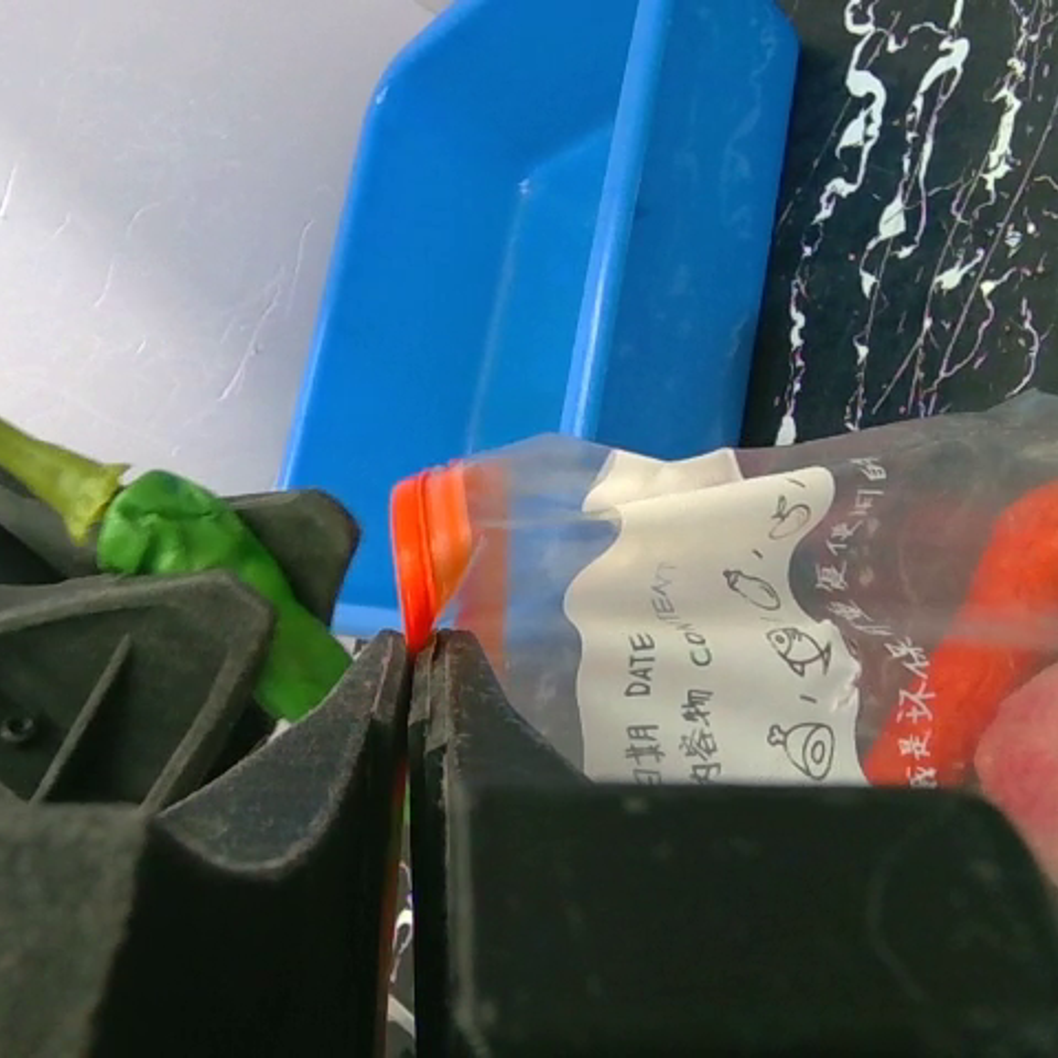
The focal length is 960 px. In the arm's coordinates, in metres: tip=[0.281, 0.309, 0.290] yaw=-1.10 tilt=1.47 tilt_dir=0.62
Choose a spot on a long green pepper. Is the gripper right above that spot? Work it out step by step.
Long green pepper: at (173, 530)
Going straight down, the gripper lands at: (627, 701)
Error right in the image ≈ -0.037 m
Error up in the image ≈ 0.030 m
Image right, in the arm's axes = (cos(yaw), sin(yaw)) = (cos(-1.10), sin(-1.10)) = (0.454, -0.891)
Image up, in the arm's axes = (-sin(yaw), cos(yaw)) = (0.891, 0.454)
Move = error right × image right + error up × image up = -0.037 × (0.454, -0.891) + 0.030 × (0.891, 0.454) = (0.010, 0.047) m
New position = tip + move = (0.281, 0.309) + (0.010, 0.047) = (0.291, 0.356) m
Distance to move = √(0.010² + 0.047²) = 0.048 m
Lined up (within 0.02 m)? 0.048 ≥ 0.02, so no
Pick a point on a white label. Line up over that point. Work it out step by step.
White label: at (664, 589)
Going straight down, the gripper lands at: (627, 701)
Error right in the image ≈ 0.006 m
Error up in the image ≈ 0.021 m
Image right, in the arm's axes = (cos(yaw), sin(yaw)) = (cos(-1.10), sin(-1.10)) = (0.454, -0.891)
Image up, in the arm's axes = (-sin(yaw), cos(yaw)) = (0.891, 0.454)
Move = error right × image right + error up × image up = 0.006 × (0.454, -0.891) + 0.021 × (0.891, 0.454) = (0.021, 0.004) m
New position = tip + move = (0.281, 0.309) + (0.021, 0.004) = (0.302, 0.313) m
Distance to move = √(0.021² + 0.004²) = 0.021 m
Lined up before moving (within 0.02 m)? 0.021 ≥ 0.02, so no
